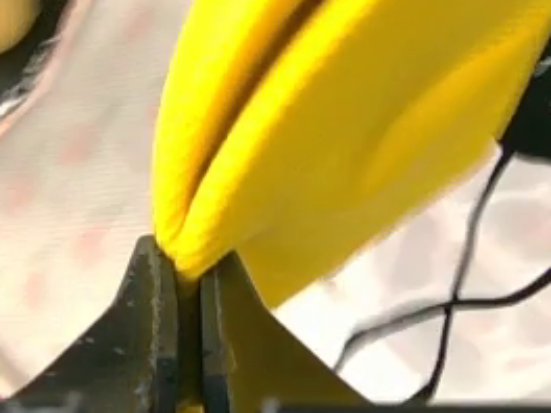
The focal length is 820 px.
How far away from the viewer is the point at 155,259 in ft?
0.41

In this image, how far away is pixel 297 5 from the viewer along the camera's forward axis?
0.12 metres

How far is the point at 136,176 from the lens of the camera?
43.8cm

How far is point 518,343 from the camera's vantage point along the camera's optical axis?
37.2 cm

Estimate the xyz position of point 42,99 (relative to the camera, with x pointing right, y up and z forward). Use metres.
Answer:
(-0.134, 0.062, 0.459)

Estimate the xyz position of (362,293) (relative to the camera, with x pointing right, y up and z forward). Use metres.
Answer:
(0.039, -0.039, 0.382)

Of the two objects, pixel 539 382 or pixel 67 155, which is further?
pixel 67 155

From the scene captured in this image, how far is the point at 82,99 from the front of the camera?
17.79 inches

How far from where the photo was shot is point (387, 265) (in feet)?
1.26

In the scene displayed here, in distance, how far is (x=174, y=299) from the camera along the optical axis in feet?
0.36

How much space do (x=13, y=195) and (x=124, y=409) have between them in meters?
0.41

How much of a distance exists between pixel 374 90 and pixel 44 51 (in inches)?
14.56

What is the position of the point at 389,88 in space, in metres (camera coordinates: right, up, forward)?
(0.019, 0.020, 0.141)

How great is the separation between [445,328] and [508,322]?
1.06 inches

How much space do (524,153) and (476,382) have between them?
10.3 cm

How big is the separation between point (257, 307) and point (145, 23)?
0.36 m

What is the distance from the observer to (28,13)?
46.2 centimetres

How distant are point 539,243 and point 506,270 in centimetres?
1.9

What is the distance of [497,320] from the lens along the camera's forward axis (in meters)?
0.38
